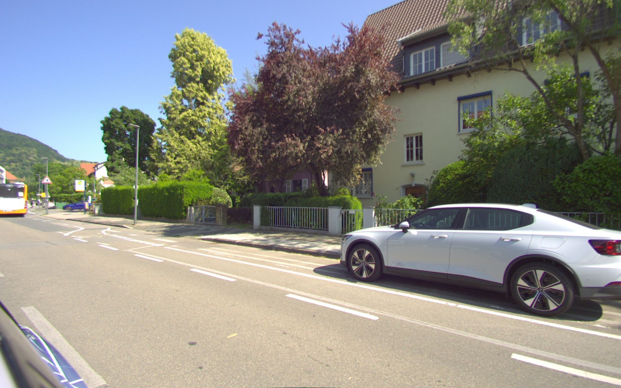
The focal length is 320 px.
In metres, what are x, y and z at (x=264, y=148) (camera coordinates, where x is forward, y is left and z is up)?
(13.01, 1.67, 1.73)

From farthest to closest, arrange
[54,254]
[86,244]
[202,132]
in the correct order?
[202,132]
[86,244]
[54,254]

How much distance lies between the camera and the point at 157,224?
20.3m

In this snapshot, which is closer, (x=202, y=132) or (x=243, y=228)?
(x=243, y=228)

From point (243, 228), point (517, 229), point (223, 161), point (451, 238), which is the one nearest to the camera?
point (517, 229)

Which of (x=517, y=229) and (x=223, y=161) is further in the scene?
(x=223, y=161)

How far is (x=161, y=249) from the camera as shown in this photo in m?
10.5

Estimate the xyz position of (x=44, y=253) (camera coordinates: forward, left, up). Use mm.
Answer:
(9253, 7479, -1698)

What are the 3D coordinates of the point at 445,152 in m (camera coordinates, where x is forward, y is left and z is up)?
(15.58, -6.76, 1.91)

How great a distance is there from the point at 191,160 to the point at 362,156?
919 inches

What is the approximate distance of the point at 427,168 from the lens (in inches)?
635

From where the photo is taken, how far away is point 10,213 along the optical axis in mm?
28693

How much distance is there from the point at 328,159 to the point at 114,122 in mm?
36800

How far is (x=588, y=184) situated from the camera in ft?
25.1

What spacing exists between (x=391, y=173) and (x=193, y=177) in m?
15.2

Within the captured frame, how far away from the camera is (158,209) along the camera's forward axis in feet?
70.9

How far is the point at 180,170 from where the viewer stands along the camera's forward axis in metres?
30.8

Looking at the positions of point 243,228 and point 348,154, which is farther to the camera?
point 243,228

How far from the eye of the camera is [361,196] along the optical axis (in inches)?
741

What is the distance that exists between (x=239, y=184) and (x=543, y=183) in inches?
877

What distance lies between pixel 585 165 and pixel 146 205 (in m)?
23.7

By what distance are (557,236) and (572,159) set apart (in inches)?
209

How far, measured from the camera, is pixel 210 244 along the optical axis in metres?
12.6
